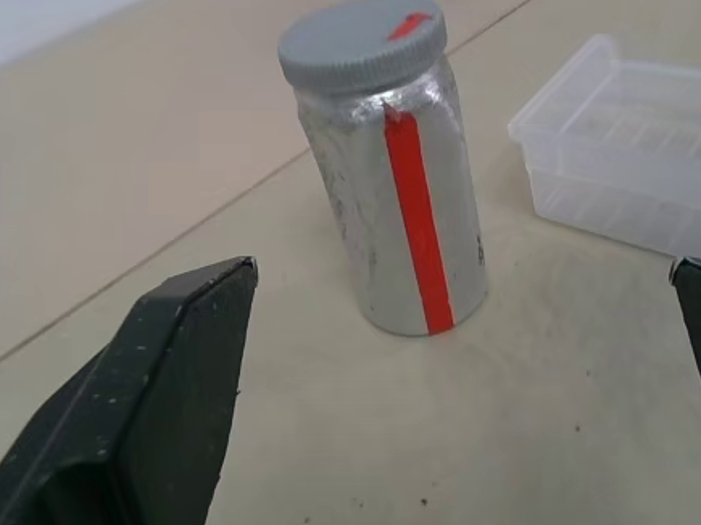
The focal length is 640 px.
The grey lid at [361, 41] lies at roughly 0.19m from the camera.
Taking depth into account, pixel [680, 195] and pixel [170, 524] are 0.21m apart.
Pixel [487, 308] lies at a distance from the grey lid at [361, 41] of about 0.12m.
